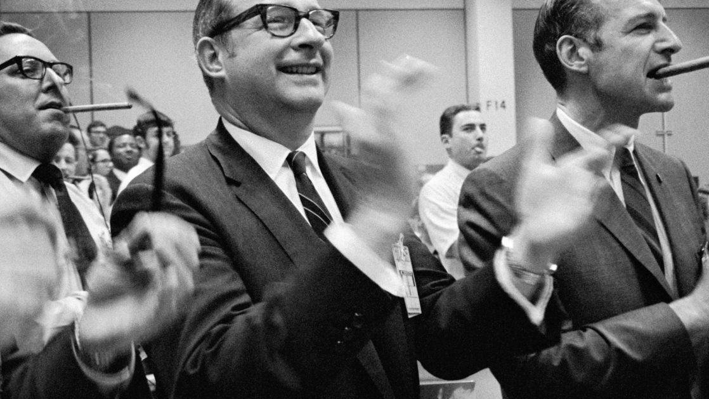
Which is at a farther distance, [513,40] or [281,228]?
[513,40]

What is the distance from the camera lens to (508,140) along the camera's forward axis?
6.80m

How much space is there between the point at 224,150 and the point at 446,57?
19.8ft

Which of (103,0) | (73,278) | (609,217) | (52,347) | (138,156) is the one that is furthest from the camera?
(103,0)

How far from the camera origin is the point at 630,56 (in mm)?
1441

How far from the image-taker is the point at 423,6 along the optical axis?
701cm

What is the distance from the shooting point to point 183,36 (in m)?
6.68

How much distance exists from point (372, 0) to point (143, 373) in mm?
6358

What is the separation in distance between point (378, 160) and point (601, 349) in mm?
561

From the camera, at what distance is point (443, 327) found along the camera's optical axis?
120cm

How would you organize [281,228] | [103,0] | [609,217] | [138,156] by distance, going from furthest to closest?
[103,0] → [138,156] → [609,217] → [281,228]

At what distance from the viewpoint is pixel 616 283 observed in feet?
4.30

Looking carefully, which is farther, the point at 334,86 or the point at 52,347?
the point at 334,86

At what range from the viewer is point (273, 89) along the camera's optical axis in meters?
1.24

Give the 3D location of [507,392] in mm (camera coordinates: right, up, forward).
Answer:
(254, -319, 1291)

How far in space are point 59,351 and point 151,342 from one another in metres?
0.29

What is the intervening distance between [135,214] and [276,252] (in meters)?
0.21

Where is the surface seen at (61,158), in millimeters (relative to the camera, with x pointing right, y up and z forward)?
(-1634, 229, 4310)

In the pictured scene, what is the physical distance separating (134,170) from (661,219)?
3197 millimetres

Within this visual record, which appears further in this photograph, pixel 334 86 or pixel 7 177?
pixel 334 86

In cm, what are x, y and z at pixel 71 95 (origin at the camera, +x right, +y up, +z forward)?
(-226, 83, 615)

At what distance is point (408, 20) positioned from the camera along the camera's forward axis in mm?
6985

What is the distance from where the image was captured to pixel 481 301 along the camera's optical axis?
1.12 metres
